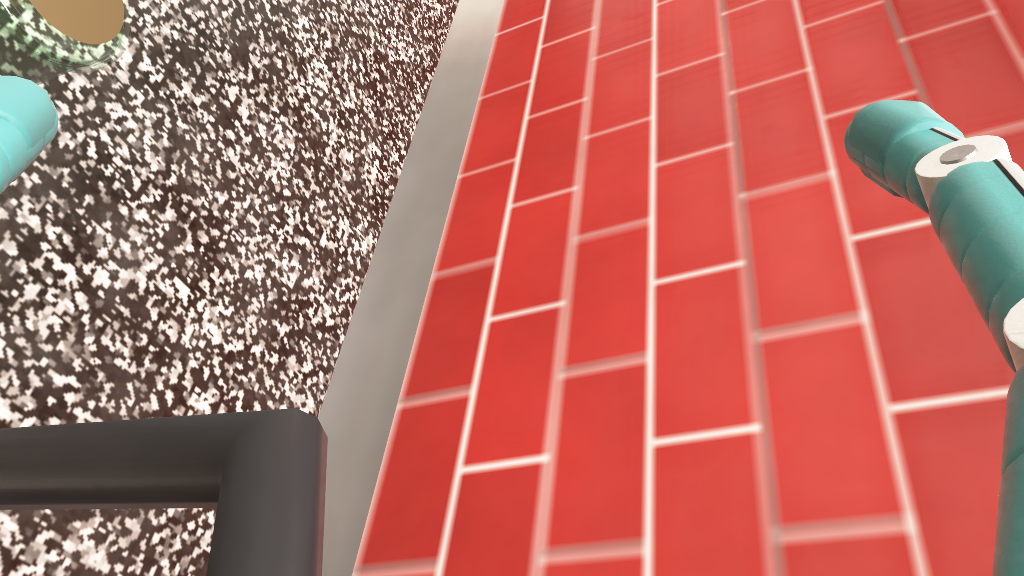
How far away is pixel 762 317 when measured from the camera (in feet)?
1.914

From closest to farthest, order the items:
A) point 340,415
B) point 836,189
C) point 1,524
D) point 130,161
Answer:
point 1,524, point 130,161, point 836,189, point 340,415

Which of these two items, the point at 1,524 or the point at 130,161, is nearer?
the point at 1,524

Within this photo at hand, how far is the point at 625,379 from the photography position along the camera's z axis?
0.601m

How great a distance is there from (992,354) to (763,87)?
0.359 m

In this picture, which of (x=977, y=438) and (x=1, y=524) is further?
(x=977, y=438)

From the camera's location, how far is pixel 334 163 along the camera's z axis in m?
0.705

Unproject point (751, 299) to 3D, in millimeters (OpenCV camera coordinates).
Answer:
(176, 8, 599)

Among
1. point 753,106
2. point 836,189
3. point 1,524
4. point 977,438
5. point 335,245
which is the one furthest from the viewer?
point 753,106

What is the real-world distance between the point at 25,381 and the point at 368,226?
1.166ft

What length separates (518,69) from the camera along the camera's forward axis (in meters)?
1.003

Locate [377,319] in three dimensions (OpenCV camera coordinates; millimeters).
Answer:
(-167, 39, 1012)

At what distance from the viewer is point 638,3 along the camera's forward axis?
0.979 m

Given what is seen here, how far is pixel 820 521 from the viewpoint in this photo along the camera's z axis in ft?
1.535

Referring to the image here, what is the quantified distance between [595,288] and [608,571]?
248 millimetres

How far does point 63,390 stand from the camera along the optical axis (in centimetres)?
43.0

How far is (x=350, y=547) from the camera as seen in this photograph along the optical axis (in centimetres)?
78.5

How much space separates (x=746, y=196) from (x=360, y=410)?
19.03 inches

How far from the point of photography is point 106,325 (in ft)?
1.518

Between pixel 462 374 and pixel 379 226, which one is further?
pixel 379 226

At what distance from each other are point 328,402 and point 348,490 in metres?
0.140

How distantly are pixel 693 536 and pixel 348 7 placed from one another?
57.6cm

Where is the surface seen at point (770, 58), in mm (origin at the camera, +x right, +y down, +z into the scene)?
(249, -221, 787)
